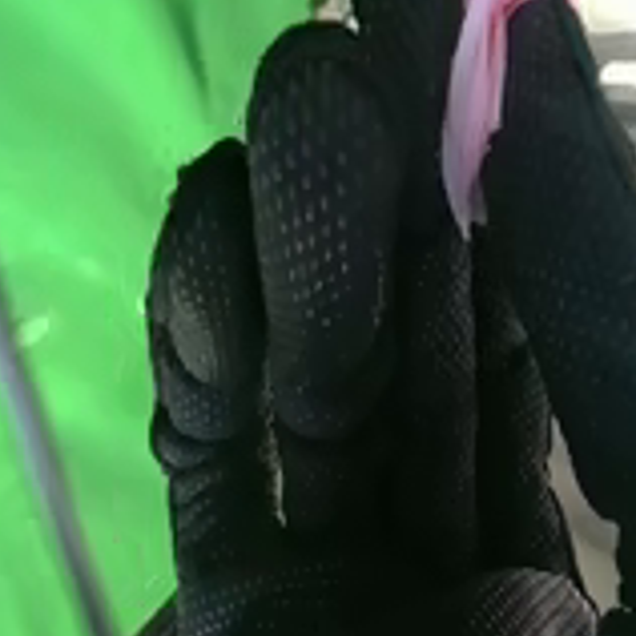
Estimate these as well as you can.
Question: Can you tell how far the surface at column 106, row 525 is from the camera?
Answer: roughly 1.288 meters

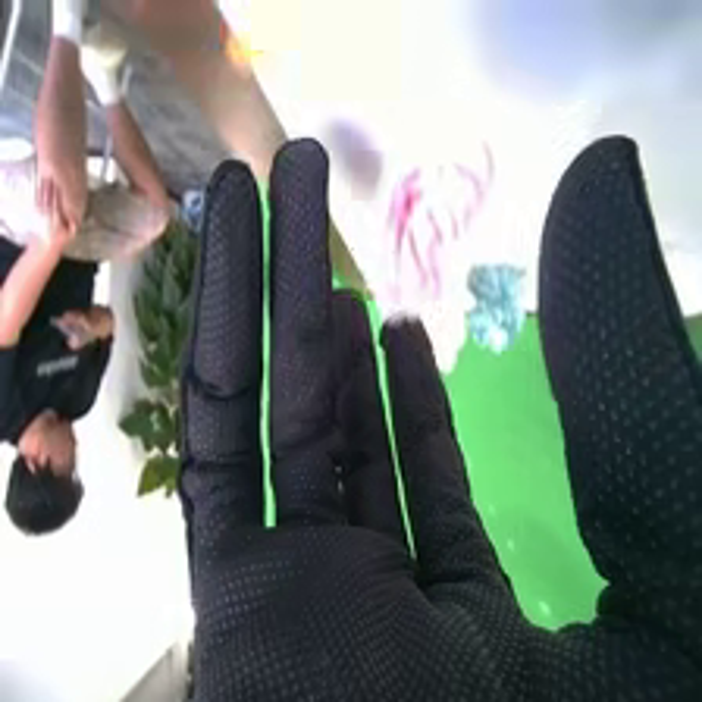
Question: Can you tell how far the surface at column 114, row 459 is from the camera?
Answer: roughly 2.629 meters

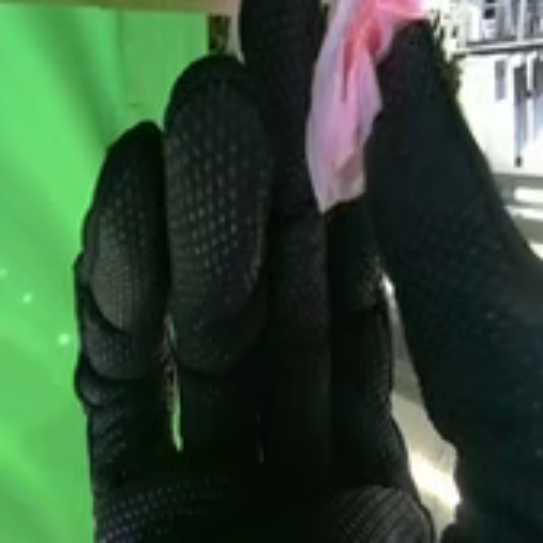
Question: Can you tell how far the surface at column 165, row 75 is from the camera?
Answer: roughly 1.266 meters

